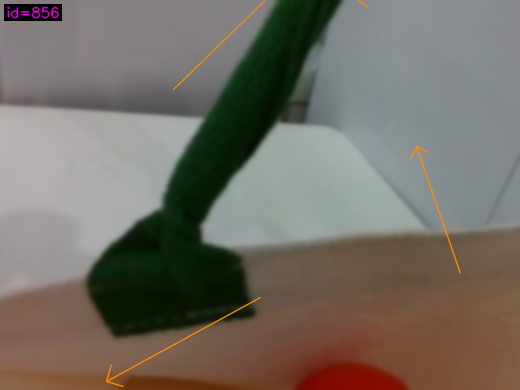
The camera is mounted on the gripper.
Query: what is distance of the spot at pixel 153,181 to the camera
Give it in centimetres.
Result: Roughly 54.9 cm from the viewpoint.
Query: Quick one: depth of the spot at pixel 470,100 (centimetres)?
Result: I'd estimate 54.2 cm.
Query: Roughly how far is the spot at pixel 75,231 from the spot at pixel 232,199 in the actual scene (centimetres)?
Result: Somewhere around 15.5 cm.
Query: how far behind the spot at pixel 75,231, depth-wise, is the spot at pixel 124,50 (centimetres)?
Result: Roughly 27.0 cm farther from the camera.
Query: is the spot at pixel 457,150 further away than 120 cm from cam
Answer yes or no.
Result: No.
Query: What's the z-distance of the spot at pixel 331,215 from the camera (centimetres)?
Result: I'd say 55.9 cm.
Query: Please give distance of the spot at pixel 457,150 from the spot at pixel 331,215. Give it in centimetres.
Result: Just about 14.5 cm.
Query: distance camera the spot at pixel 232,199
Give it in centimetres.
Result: Estimated at 53.9 cm.
